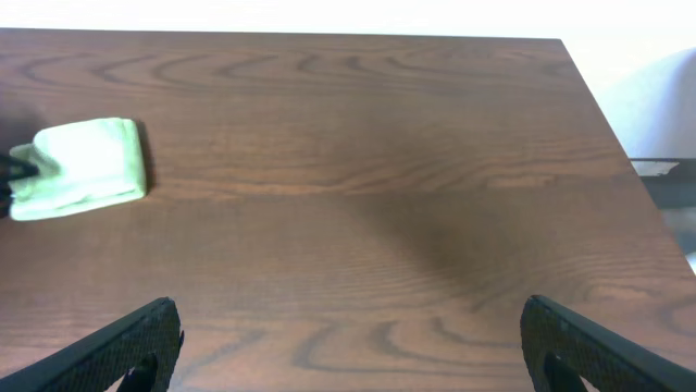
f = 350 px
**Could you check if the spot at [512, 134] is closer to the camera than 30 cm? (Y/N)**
N

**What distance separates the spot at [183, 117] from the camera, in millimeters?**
Approx. 546 mm

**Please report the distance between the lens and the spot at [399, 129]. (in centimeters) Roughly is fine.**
Approx. 58 cm

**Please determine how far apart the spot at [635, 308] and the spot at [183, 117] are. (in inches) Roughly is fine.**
Approx. 28 in

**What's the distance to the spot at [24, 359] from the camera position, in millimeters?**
Approx. 378 mm

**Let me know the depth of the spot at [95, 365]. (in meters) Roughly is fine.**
Approx. 0.07 m

